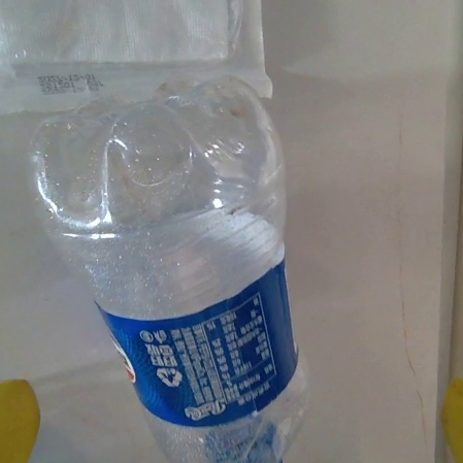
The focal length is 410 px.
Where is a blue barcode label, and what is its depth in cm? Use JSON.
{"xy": [210, 366], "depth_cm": 10.4}
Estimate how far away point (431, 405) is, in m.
0.266
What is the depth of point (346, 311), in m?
0.204
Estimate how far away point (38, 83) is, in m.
0.118
